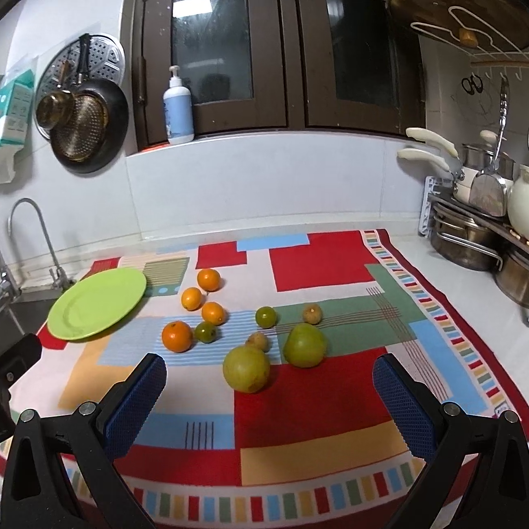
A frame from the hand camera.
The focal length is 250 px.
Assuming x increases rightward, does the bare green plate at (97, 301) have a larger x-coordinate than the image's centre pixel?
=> No
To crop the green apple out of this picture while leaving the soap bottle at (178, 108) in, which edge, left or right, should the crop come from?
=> Right
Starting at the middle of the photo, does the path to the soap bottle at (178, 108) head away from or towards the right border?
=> Away from
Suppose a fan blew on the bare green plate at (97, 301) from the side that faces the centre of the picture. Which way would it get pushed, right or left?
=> Left
